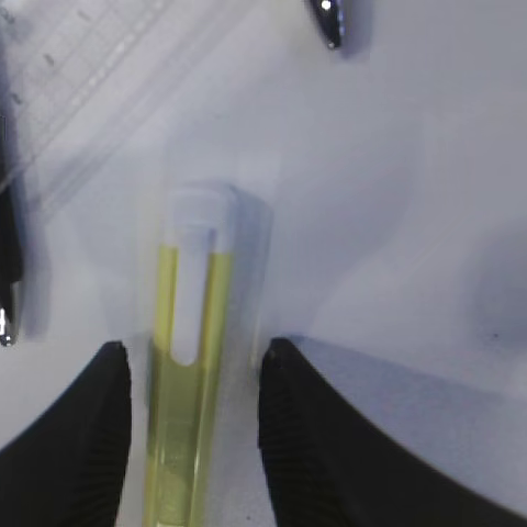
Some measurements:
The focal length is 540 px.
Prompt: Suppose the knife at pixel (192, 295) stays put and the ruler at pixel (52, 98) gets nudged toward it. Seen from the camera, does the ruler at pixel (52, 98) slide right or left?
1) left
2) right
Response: 2

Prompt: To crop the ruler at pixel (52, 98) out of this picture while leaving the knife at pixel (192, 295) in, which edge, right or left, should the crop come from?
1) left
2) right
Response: 1

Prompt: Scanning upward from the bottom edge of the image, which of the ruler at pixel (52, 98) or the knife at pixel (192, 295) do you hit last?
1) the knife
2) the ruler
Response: 2

